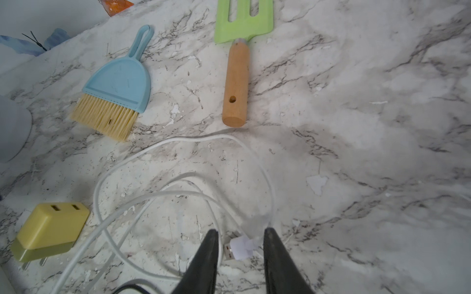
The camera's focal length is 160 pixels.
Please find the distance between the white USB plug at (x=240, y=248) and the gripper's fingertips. Estimated at 47 mm.
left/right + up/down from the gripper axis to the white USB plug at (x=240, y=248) Move the gripper 2 mm right and 41 mm down.
